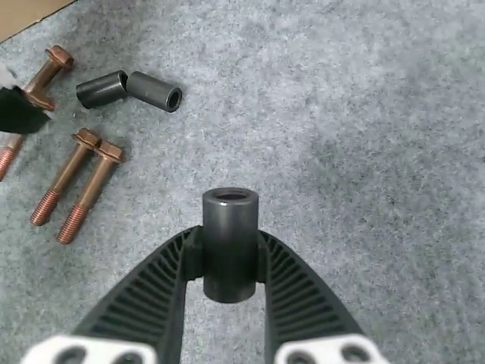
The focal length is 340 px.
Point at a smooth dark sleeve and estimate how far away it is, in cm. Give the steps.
Location: (229, 224)
Opposite edges: (230, 187), (230, 302)
Size in the image = 302 - 187 = 115 px
Physical size ≈ 4.1 cm
Depth = focal length × physical size / size in the image = 340 × 4.1 / 115 = 12.1 cm
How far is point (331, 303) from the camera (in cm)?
9.1
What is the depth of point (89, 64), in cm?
25.9
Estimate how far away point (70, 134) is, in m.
0.250
